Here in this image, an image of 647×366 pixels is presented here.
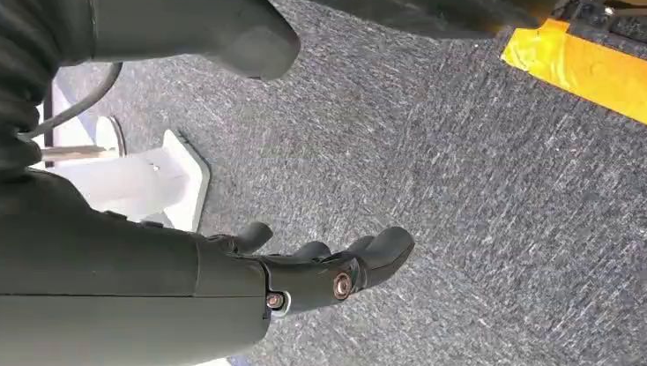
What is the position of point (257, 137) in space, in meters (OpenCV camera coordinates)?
(-0.174, -0.120, 0.999)

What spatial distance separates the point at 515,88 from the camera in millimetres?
563

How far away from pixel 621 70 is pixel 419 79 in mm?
276

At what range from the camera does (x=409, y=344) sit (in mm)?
762

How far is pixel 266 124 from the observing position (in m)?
0.965

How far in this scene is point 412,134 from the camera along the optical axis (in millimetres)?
687

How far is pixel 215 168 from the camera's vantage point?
1.169 metres

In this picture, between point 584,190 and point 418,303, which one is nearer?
point 584,190

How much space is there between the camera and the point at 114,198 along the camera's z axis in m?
1.148

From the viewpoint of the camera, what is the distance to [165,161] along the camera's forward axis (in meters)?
1.296

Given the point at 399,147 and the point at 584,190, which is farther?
the point at 399,147

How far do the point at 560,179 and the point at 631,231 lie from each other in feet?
0.334

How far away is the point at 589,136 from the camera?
509mm

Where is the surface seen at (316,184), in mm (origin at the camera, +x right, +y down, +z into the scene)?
(-18, 4, 874)

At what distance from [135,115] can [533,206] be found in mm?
1498

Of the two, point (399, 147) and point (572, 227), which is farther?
point (399, 147)

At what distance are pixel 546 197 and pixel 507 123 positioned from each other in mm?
120

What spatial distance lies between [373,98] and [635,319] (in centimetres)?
51.3

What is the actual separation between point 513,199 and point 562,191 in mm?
66

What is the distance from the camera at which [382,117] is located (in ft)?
2.377

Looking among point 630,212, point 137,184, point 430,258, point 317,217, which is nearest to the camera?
point 630,212

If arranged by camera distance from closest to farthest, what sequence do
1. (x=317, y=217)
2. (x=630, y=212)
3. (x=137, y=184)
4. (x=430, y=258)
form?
(x=630, y=212) → (x=430, y=258) → (x=317, y=217) → (x=137, y=184)

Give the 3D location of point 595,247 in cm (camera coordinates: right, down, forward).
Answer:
(36.5, 8.7, 52.1)
